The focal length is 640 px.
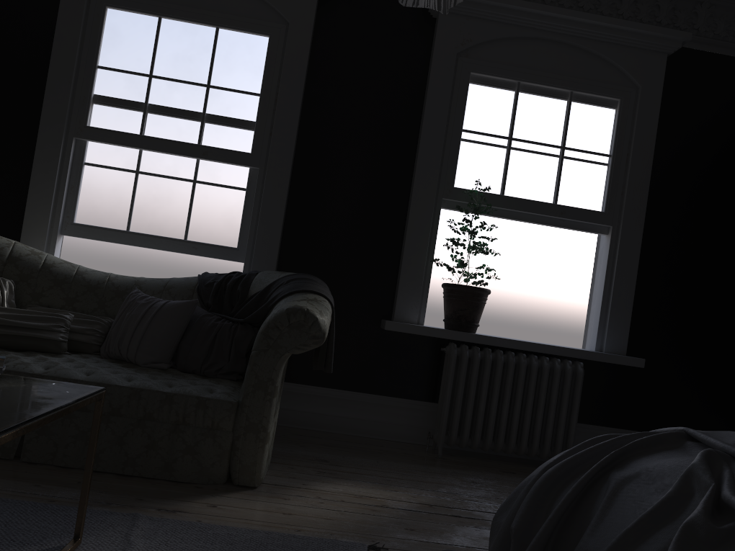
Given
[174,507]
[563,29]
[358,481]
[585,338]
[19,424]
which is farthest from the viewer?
[585,338]

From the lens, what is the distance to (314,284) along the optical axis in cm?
372

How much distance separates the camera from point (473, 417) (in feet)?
15.7

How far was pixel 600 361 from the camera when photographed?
478 centimetres

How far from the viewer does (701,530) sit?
5.40 ft

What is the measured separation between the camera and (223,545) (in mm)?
2421

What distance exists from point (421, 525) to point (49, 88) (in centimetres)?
399

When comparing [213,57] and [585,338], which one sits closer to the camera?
[213,57]

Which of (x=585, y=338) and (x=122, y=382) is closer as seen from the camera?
(x=122, y=382)

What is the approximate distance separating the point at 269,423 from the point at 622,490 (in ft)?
5.74

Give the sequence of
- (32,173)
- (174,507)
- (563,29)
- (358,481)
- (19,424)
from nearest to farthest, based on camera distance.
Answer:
(19,424) < (174,507) < (358,481) < (32,173) < (563,29)

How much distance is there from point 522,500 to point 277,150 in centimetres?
324

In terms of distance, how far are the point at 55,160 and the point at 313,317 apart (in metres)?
2.68

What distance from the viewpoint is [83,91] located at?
15.5ft

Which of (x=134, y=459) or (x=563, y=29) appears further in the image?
(x=563, y=29)

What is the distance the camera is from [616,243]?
5.03 m

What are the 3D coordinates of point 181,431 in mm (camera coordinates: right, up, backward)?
(-932, -783, -3183)

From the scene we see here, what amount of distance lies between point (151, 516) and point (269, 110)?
3.14 m

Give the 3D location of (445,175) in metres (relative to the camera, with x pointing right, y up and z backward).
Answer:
(0.60, 0.77, -4.92)

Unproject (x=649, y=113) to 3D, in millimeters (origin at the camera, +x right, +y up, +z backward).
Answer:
(2215, 1272, -5042)

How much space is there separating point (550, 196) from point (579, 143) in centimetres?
48

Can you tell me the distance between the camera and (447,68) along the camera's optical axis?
4.93 meters

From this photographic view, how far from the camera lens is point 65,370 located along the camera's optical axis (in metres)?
3.23
